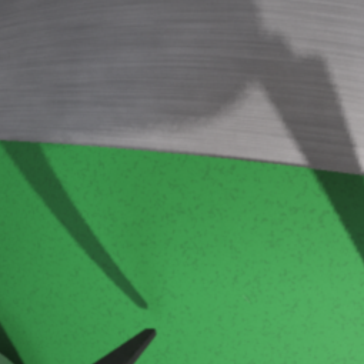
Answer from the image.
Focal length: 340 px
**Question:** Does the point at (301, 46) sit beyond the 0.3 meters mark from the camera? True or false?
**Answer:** False.

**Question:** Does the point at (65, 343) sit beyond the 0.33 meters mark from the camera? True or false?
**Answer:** False.

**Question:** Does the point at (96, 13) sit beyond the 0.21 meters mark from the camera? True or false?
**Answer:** False.

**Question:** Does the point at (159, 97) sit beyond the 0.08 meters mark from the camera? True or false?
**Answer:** True.

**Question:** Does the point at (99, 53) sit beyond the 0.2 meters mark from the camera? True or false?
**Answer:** False.

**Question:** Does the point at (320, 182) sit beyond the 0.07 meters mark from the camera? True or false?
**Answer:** True.

